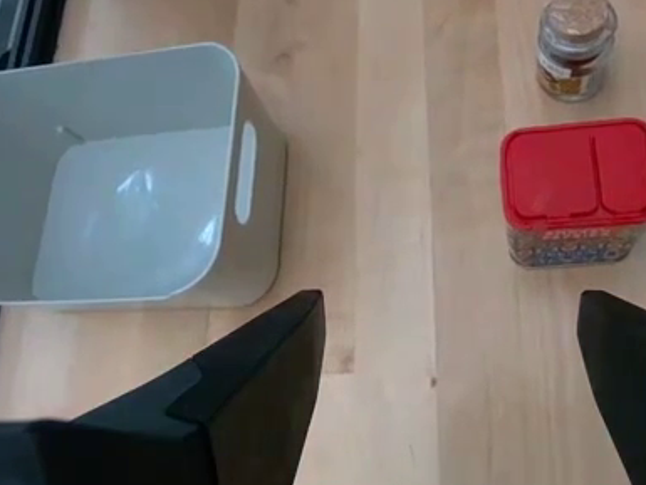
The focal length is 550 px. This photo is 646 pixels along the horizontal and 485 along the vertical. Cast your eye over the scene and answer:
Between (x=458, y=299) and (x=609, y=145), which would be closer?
(x=609, y=145)

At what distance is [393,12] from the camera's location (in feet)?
1.196

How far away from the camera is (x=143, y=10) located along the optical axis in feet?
1.449

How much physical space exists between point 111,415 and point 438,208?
0.270 meters

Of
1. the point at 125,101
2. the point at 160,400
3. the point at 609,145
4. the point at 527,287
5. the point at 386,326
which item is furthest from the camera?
the point at 125,101

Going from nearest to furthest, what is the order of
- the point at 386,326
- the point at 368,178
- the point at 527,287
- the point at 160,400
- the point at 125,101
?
the point at 160,400 < the point at 527,287 < the point at 386,326 < the point at 368,178 < the point at 125,101

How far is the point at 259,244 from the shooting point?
312mm

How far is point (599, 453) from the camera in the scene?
253mm

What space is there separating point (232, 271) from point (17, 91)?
0.621ft

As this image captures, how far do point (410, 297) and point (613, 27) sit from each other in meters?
0.179

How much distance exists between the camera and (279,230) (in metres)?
0.341

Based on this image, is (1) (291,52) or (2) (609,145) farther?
(1) (291,52)

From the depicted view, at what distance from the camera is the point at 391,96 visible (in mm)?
347

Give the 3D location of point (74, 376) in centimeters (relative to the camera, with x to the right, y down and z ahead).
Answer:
(-15.4, 8.4, 37.0)

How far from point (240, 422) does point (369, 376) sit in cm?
24.5

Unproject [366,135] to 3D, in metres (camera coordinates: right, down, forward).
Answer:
(0.029, -0.069, 0.346)

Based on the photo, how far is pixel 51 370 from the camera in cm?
37.8

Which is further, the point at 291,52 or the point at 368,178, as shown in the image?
the point at 291,52

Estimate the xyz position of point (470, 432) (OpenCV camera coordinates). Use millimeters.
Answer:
(77, 99, 278)

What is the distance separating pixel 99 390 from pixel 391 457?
189mm

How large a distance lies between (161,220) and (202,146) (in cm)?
5.6

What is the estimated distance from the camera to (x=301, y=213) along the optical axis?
1.136 ft

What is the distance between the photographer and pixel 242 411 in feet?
0.225
